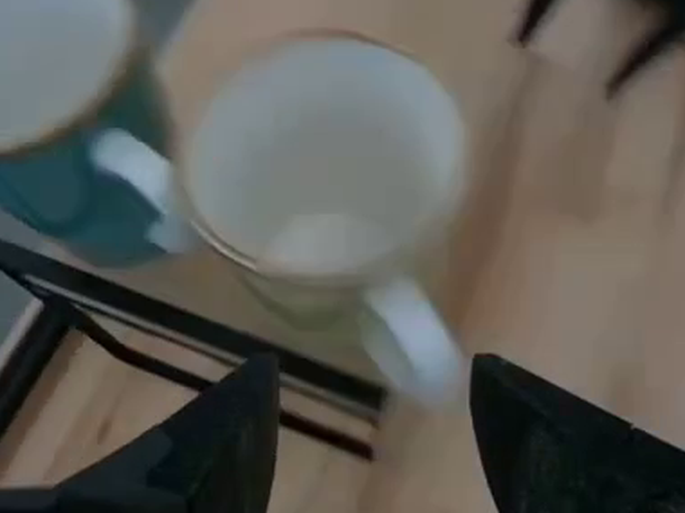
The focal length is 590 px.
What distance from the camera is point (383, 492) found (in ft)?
1.254

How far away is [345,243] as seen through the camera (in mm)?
176

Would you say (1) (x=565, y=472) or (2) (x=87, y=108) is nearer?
(1) (x=565, y=472)

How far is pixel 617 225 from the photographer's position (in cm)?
46.2

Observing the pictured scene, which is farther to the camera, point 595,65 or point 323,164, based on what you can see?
point 595,65

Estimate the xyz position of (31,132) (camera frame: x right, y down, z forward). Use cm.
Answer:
(-10.2, -4.1, 19.1)

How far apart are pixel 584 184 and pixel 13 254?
0.411 meters

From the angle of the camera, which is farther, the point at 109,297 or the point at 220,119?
the point at 109,297

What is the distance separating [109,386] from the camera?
0.412 m

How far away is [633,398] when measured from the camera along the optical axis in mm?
406

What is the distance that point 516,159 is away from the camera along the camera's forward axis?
1.601 ft

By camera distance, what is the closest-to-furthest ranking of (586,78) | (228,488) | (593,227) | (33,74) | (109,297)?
(228,488), (33,74), (109,297), (593,227), (586,78)

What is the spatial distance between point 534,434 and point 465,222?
0.395 meters

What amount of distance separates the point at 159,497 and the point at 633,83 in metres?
0.563

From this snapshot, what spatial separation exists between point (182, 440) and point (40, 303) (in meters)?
0.398

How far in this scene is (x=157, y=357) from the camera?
0.403 m

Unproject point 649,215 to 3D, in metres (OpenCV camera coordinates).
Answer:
(0.242, -0.032, 0.465)

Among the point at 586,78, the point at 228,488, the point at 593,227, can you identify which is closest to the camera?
the point at 228,488

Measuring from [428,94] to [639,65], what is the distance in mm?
424

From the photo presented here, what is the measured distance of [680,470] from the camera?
0.064m

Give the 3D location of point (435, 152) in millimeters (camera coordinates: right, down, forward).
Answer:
(28, -32, 182)

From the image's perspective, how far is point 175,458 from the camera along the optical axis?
6.5 centimetres

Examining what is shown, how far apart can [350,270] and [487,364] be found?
7.5cm
